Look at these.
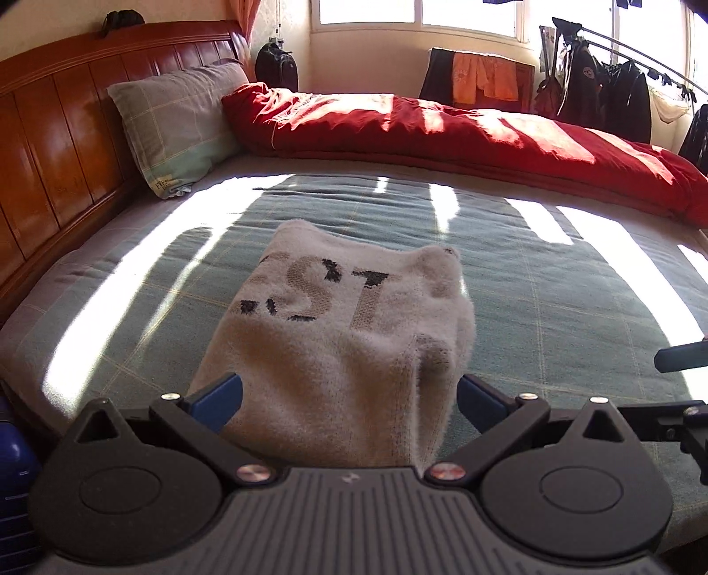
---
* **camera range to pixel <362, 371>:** 250mm.
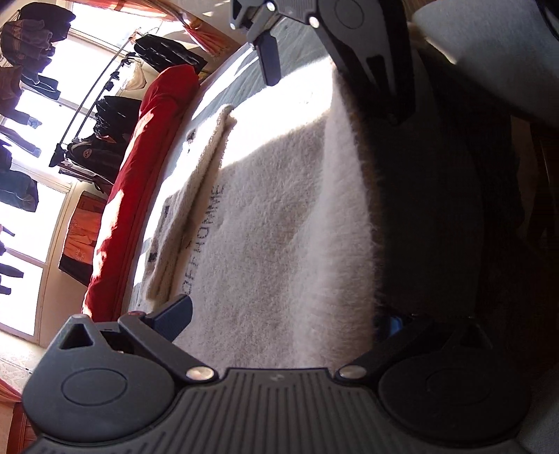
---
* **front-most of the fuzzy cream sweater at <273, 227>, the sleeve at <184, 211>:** The fuzzy cream sweater.
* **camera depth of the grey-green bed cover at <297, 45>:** 357mm.
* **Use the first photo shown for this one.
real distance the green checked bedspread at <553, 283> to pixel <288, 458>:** 450mm.
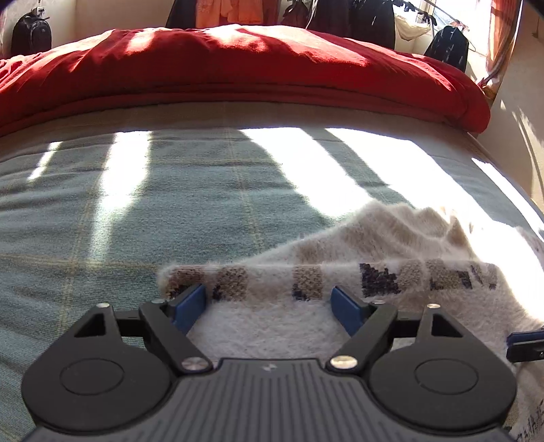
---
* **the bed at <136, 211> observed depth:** 208mm.
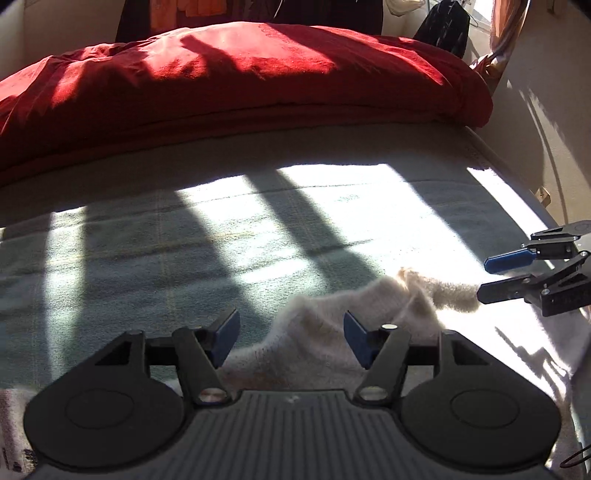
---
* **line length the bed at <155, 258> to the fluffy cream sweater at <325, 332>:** 182mm.
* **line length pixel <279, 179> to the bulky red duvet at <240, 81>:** 186mm.
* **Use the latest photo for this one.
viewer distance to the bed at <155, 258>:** 257mm.
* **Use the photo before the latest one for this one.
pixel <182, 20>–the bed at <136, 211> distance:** 1427mm.
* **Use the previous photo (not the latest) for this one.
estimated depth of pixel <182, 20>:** 981mm.
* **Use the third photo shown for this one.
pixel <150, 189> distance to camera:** 231mm.
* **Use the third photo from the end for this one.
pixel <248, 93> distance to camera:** 425mm.
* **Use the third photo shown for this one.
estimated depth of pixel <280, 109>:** 412mm.
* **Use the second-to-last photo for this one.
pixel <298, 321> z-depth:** 134mm.
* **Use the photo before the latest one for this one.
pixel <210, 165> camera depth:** 273mm.
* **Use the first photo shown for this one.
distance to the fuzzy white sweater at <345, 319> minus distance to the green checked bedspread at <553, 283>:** -151mm.
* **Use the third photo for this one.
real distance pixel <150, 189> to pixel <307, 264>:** 168mm.
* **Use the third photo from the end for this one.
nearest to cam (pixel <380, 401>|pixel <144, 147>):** Pixel <380, 401>.
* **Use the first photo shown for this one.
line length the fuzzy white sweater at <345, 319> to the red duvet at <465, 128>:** 743mm.
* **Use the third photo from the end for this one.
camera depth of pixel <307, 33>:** 353mm.
